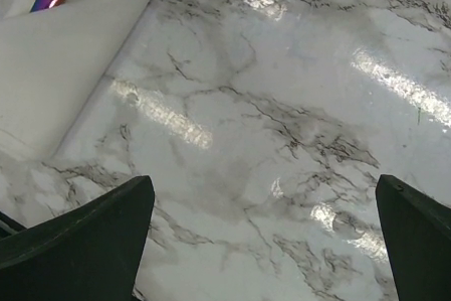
How far should you strafe to line up with the napkin at x=40, y=64, in cm?
=> left by 17.5
How deep is the napkin at x=40, y=64 relative to the fingertips, in the gripper's pointing direction, in cm? Leave out the unit.
=> 15.2
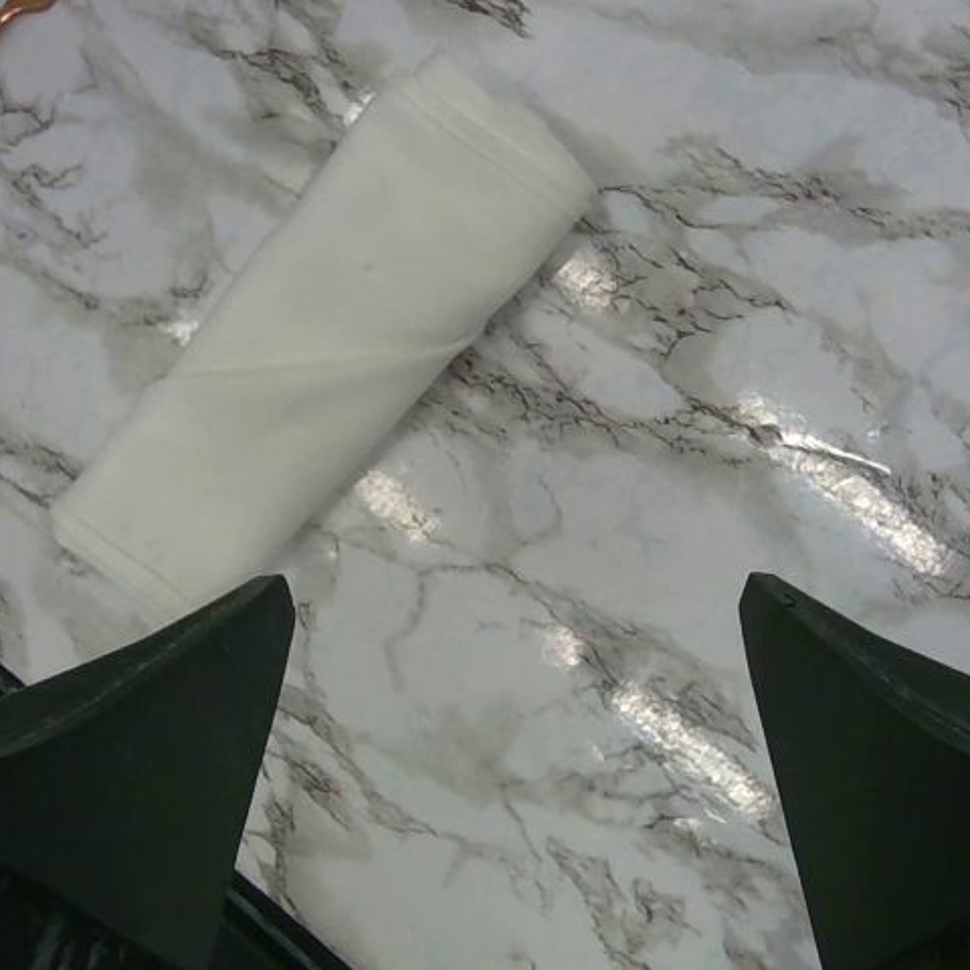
How far should you strafe to line up with the napkin at x=447, y=192, in cm?
=> left by 2.9
How deep is the napkin at x=447, y=192 relative to the fingertips, in the gripper's pointing direction, in cm? Leave out the unit.
=> 19.9
